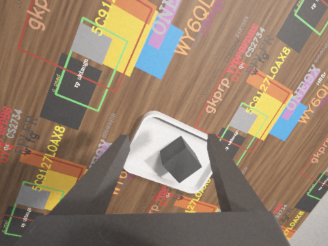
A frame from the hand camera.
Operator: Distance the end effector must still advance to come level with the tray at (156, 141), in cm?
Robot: 7.1 cm.
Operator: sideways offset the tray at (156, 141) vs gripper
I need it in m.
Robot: 0.019 m left.
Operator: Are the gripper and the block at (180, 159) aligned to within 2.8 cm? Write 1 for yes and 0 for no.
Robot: 0
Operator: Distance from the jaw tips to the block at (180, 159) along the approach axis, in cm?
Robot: 4.1 cm.
